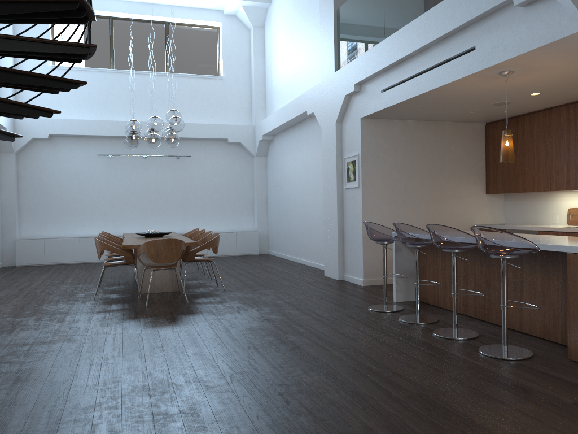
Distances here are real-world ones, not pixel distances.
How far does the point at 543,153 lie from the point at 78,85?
6059mm

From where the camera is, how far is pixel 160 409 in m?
2.97

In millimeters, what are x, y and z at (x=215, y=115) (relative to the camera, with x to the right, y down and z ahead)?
(-1896, -2628, 12985)

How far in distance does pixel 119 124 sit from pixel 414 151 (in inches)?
292

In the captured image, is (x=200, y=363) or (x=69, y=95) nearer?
(x=200, y=363)

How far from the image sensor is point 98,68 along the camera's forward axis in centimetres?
1206

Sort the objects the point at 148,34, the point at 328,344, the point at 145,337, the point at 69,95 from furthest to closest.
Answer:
the point at 148,34 > the point at 69,95 > the point at 145,337 > the point at 328,344

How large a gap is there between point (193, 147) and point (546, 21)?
980 centimetres

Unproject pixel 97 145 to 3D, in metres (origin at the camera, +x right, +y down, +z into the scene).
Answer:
(-4.63, -1.73, 12.10)

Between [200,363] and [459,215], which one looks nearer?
[200,363]

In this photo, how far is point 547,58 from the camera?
4570mm

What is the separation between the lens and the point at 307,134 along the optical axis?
10185 millimetres

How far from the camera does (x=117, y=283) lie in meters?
8.26

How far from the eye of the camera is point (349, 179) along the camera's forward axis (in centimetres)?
783

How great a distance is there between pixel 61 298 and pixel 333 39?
5.66 m

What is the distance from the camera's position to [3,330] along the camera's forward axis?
509 centimetres

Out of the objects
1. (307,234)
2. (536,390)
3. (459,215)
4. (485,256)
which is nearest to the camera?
(536,390)

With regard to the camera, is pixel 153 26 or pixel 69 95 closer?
pixel 69 95

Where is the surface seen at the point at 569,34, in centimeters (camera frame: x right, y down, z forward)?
(221, -143, 394)

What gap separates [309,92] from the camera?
362 inches

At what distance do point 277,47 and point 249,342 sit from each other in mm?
9108

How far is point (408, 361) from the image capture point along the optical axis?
3807 millimetres

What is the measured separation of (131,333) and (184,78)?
9226 mm
